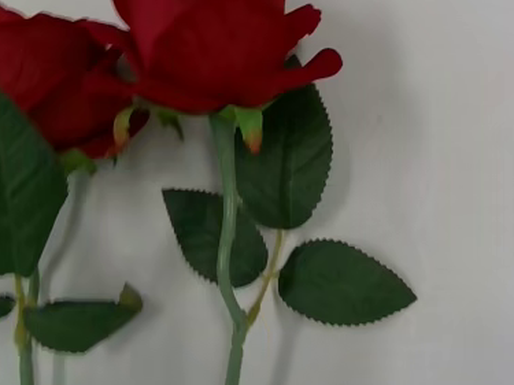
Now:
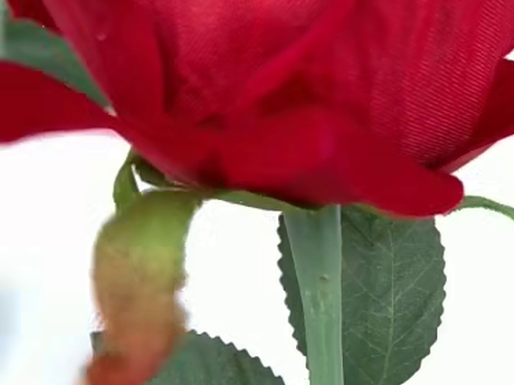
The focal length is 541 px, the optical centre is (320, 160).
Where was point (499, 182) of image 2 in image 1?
out of view
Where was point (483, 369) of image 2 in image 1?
out of view
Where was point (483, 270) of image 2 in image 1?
out of view
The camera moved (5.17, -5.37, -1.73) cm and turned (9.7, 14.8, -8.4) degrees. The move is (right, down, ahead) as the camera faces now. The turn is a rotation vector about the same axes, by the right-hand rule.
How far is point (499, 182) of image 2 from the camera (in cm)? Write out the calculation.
In image 1: out of view, so can't triangulate
Depth ≈ 28.9 cm
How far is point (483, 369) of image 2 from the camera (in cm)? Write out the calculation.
In image 1: out of view, so can't triangulate
Depth ≈ 26.3 cm
